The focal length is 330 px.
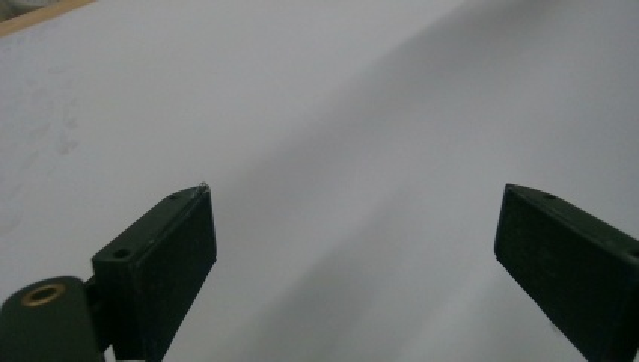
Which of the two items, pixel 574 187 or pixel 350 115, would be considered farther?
pixel 350 115

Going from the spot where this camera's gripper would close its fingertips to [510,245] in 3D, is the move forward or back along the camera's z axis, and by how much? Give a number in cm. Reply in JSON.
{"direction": "back", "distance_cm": 2.1}

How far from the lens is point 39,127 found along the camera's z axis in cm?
21.9

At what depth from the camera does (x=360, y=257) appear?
0.152m

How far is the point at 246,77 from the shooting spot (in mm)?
235

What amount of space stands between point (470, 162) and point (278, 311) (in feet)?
0.415

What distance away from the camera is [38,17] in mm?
346

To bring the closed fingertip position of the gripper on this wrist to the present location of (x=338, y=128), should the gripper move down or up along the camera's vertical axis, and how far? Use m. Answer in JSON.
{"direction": "up", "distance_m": 0.039}

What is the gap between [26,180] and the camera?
193mm

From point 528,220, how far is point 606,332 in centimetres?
2.8

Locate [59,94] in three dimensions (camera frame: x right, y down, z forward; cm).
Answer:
(-19.1, -6.4, 23.8)

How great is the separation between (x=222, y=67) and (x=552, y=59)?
233mm

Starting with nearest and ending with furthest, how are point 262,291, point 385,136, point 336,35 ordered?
point 262,291, point 385,136, point 336,35

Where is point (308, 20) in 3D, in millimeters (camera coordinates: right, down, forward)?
(-10, -134, 272)

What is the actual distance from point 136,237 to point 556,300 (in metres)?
0.096

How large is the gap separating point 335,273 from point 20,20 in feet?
1.420

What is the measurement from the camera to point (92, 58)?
10.33 inches

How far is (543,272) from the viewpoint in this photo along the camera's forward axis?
8.0 cm

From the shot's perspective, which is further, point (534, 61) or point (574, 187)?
point (534, 61)

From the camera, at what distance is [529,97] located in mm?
203

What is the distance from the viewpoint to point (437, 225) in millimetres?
159

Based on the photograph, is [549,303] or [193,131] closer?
[549,303]

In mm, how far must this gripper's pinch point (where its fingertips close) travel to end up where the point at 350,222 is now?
52

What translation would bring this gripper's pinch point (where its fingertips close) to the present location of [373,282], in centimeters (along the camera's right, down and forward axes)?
(1.4, 3.8, 3.2)

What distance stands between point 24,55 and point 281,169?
0.259m

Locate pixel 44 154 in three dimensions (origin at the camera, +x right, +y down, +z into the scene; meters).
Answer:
(-0.173, -0.017, 0.204)

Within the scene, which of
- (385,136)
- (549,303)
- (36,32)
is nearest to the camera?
(549,303)
